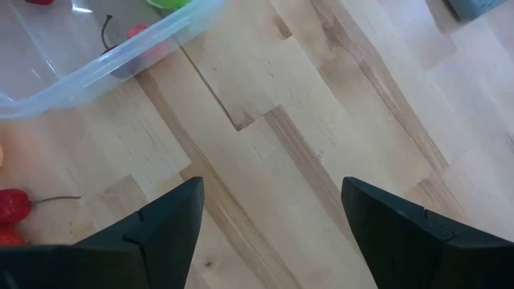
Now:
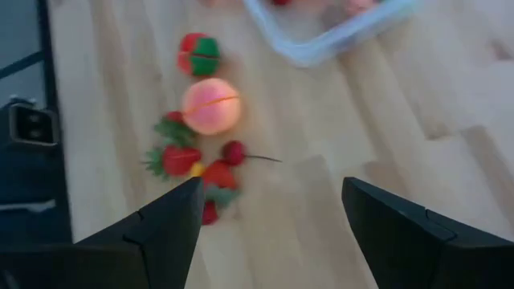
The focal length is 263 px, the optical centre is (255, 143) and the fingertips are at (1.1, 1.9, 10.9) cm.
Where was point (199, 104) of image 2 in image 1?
out of view
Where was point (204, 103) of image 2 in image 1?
out of view
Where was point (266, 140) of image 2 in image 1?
[57, 176]
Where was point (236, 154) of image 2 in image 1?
[15, 206]
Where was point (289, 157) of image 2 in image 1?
[91, 188]
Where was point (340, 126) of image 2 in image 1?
[144, 138]
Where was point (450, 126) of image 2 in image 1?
[254, 112]
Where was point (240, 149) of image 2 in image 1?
[21, 198]
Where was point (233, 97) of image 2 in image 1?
out of view
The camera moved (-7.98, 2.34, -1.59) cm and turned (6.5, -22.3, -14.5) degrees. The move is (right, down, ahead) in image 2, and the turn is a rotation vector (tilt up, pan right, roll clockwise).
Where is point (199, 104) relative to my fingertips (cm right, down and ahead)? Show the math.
In image 1: out of view, so can't triangulate
Estimated depth ≈ 22.6 cm
Right of the camera = (x - centre x) × depth / focal length = (199 - 255) × 22.6 / 263 = -4.8 cm
Down from the camera = (y - centre y) × depth / focal length = (104 - 143) × 22.6 / 263 = -3.4 cm
Offset = (right, down, depth) - fingertips = (-4.8, -3.4, 22.6) - (1.1, 1.9, 10.9) = (-5.9, -5.3, 11.7) cm
Between the fingers? no
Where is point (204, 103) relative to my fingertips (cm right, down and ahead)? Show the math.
In image 1: out of view, so can't triangulate
Estimated depth ≈ 22.5 cm
Right of the camera = (x - centre x) × depth / focal length = (204 - 255) × 22.5 / 263 = -4.4 cm
Down from the camera = (y - centre y) × depth / focal length = (103 - 143) × 22.5 / 263 = -3.4 cm
Offset = (right, down, depth) - fingertips = (-4.4, -3.4, 22.5) - (1.1, 1.9, 10.9) = (-5.5, -5.3, 11.6) cm
Between the fingers? no
